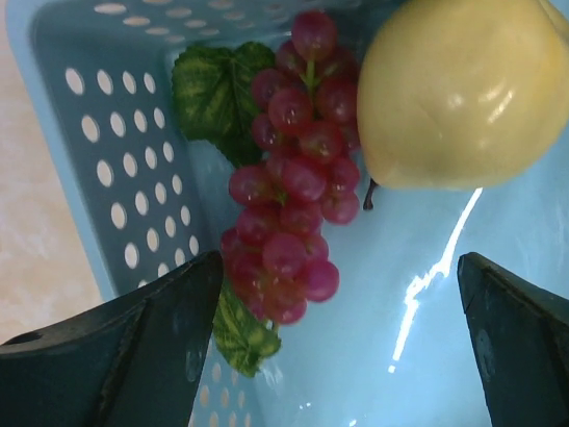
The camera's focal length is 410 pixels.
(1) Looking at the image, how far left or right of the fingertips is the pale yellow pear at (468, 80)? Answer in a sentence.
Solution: Compared with the fingertips, the pale yellow pear at (468, 80) sits off to the side by 0.038 m right.
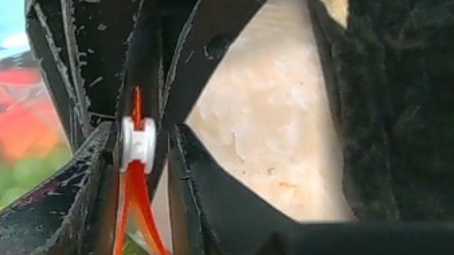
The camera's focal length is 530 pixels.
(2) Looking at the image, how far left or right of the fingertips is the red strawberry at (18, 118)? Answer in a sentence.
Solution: Compared with the fingertips, the red strawberry at (18, 118) sits off to the side by 0.082 m left.
